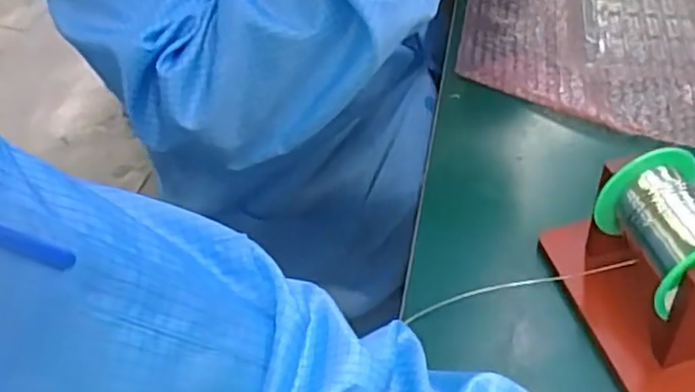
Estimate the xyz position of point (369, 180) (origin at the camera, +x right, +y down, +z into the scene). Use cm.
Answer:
(2.6, -1.7, 72.3)

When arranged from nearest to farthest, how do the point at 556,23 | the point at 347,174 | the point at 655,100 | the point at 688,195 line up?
the point at 688,195
the point at 655,100
the point at 556,23
the point at 347,174

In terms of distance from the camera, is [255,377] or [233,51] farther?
[233,51]

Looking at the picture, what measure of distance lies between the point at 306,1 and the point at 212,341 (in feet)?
0.840

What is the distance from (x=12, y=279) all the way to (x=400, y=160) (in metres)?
0.532

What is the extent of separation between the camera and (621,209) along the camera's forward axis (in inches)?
14.81

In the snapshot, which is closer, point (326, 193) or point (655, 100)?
point (655, 100)

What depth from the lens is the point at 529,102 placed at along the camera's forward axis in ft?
1.845

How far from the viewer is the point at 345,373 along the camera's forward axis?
0.290 metres

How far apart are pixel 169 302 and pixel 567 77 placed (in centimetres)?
42.8

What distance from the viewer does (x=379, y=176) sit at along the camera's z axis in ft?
2.371

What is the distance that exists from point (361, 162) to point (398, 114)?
0.214 feet

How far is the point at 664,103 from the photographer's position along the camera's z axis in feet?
1.762

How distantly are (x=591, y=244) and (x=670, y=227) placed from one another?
0.087 m

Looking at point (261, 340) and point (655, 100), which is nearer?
point (261, 340)

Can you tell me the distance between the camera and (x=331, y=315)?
324 mm

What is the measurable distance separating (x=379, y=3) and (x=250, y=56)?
0.094 metres

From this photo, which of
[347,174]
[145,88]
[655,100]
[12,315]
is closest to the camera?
[12,315]

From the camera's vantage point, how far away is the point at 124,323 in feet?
0.805

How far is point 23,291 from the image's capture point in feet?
0.734

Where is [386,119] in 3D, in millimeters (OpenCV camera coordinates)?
(43, -82, 712)

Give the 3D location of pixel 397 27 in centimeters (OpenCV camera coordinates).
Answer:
(3.3, -10.9, 42.7)

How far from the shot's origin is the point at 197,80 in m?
0.461
